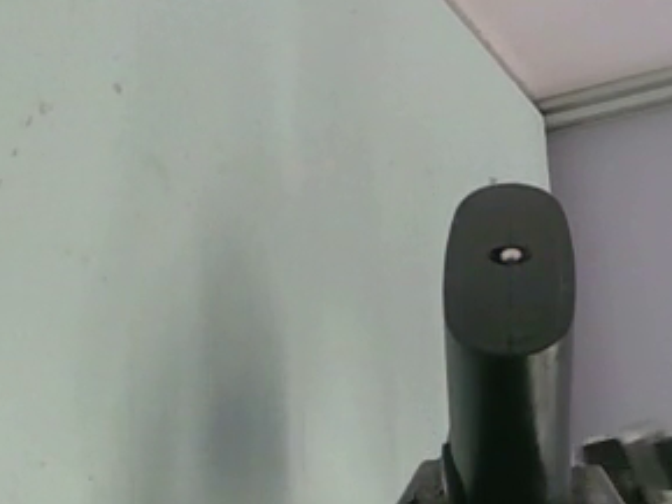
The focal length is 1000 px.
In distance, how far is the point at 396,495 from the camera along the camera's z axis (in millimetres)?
593

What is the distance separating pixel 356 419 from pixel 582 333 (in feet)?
1.54

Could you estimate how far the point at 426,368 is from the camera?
66.6cm

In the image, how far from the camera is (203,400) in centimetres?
46.2

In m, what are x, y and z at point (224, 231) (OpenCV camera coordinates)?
(-0.051, -0.009, 0.505)

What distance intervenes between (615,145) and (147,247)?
2.261 ft

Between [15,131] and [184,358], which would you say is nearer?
[15,131]

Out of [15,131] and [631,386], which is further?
[631,386]

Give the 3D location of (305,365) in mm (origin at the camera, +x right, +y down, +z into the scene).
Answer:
(-14, 61, 540)

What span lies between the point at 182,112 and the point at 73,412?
163 millimetres

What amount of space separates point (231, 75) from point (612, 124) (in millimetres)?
601

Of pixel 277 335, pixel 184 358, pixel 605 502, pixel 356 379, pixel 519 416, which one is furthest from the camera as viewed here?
pixel 356 379

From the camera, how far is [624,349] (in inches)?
37.45

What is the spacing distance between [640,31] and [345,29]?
380mm

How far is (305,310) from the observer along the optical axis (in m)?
0.55

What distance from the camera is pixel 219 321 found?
48.6 cm

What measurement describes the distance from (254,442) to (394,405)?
0.15 metres

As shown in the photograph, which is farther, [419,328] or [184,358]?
[419,328]

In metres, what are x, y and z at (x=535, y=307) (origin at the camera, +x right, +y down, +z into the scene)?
(0.020, 0.006, 0.099)

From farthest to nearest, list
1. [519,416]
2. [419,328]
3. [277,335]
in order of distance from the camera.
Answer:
[419,328]
[277,335]
[519,416]

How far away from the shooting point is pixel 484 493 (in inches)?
4.14

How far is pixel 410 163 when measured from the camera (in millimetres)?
706

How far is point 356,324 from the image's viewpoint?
0.59 meters
